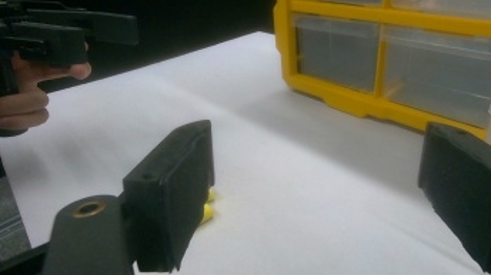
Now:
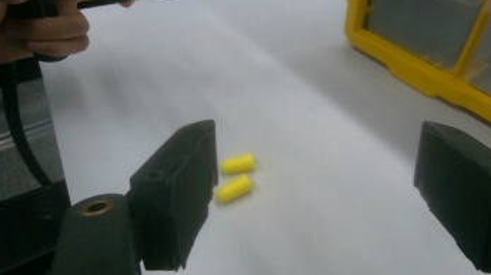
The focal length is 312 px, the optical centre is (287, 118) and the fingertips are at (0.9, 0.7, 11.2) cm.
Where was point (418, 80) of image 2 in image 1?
[350, 106]
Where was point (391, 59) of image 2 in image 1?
[325, 93]
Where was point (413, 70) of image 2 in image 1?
[343, 98]
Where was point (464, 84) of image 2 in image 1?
[385, 101]
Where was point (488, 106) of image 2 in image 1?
[408, 114]
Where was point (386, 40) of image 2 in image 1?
[318, 79]
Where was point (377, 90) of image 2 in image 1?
[318, 120]
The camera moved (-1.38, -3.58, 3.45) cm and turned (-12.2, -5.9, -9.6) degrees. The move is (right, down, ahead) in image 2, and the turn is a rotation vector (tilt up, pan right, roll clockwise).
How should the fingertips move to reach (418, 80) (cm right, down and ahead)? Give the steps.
Same point in image 1: (350, 106)
Lens distortion: small
Without the rotation = (350, 106) rotated by (12.2, 5.9, 9.6) degrees = (394, 51)
Disparity in y = 51 - 80 = -29 px
Pixels from centre = 51 - 118 = -67 px
Depth = (focal length * move down - pixels from centre * move ahead) / disparity = (312 * (-3.58) - (-67) * 3.45) / (-29) = (-1116.96 - (-231.15)) / (-29) = -885.81 / (-29) = 30.5 cm
Right of the camera = (x - centre x) * depth / focal length = (418 - 287) * 30.5 / 312 = 12.8 cm
Down from the camera = (y - centre y) * depth / focal length = (80 - 118) * 30.5 / 312 = -3.7 cm
From the fingertips = (right, down, depth) - fingertips = (12.8, -3.7, 30.5) - (0.9, 0.7, 11.2) = (11.9, -4.4, 19.3) cm
Between the fingers? no
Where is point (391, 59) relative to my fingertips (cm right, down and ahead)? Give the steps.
Same point in image 1: (325, 93)
Lens distortion: small
Without the rotation = (325, 93) rotated by (12.2, 5.9, 9.6) degrees = (370, 33)
Disparity in y = 33 - 59 = -26 px
Pixels from centre = 33 - 118 = -85 px
Depth = (focal length * move down - pixels from centre * move ahead) / disparity = (312 * (-3.58) - (-85) * 3.45) / (-26) = (-1116.96 - (-293.25)) / (-26) = -823.71 / (-26) = 31.7 cm
Right of the camera = (x - centre x) * depth / focal length = (391 - 287) * 31.7 / 312 = 10.6 cm
Down from the camera = (y - centre y) * depth / focal length = (59 - 118) * 31.7 / 312 = -6.0 cm
From the fingertips = (right, down, depth) - fingertips = (10.6, -6.0, 31.7) - (0.9, 0.7, 11.2) = (9.7, -6.7, 20.5) cm
Between the fingers? no
